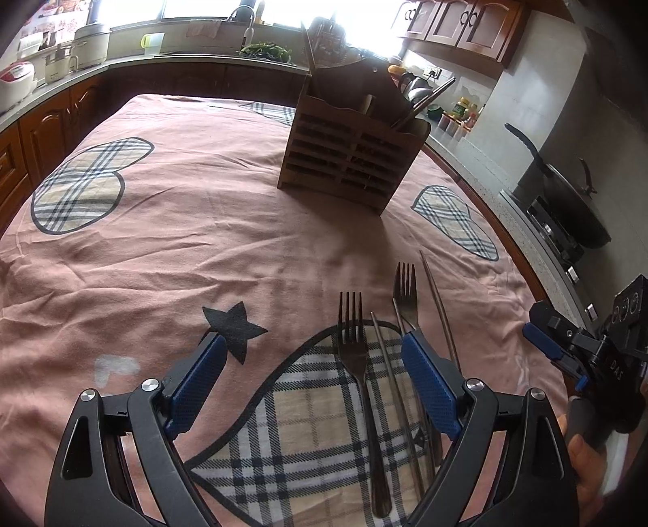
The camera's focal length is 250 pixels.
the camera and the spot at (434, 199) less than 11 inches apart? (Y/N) N
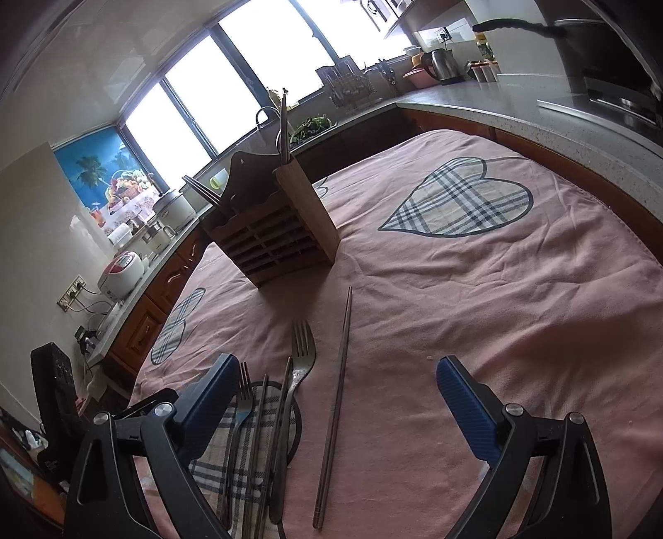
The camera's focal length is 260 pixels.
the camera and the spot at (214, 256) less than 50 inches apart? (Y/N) Y
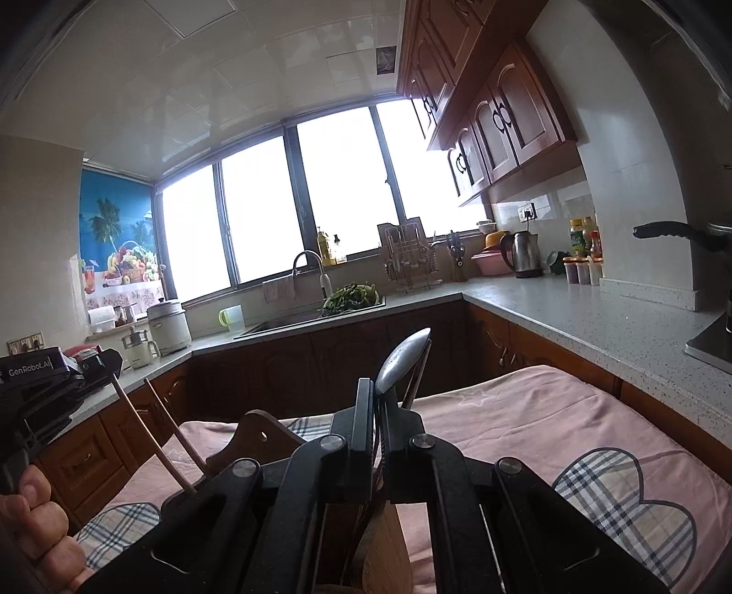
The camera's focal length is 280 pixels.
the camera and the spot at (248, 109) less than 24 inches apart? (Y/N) N
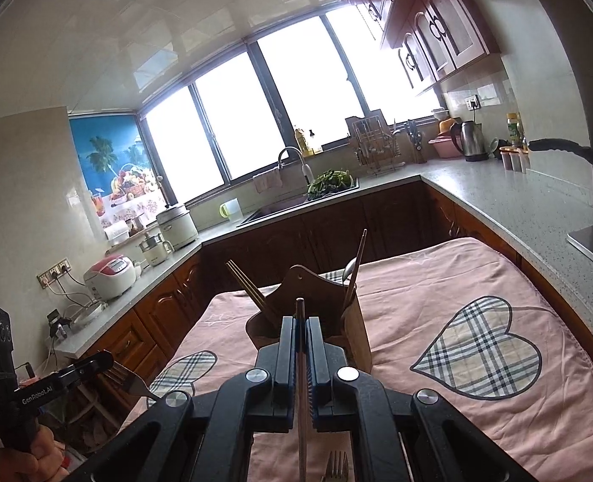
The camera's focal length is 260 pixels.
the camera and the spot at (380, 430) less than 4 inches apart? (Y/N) Y
